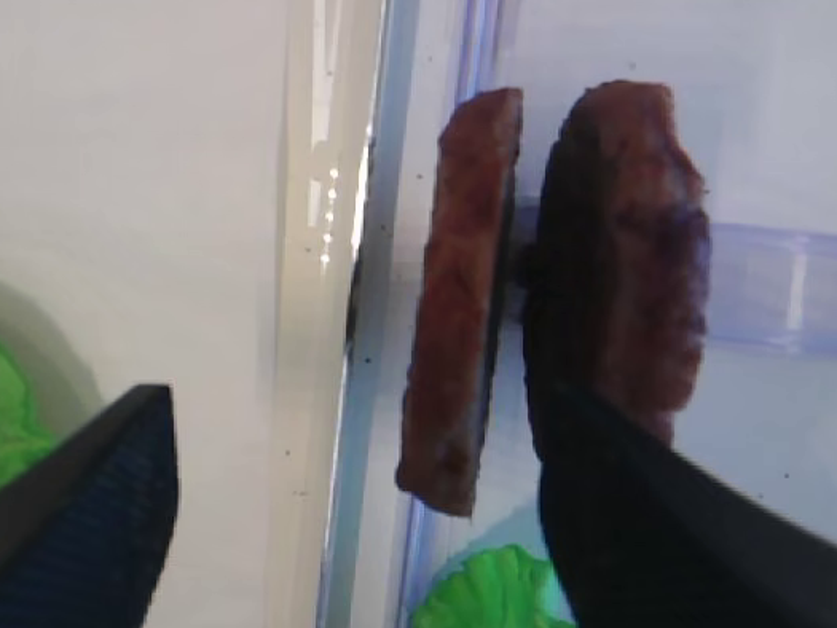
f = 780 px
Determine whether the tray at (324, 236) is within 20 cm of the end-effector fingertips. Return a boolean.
True

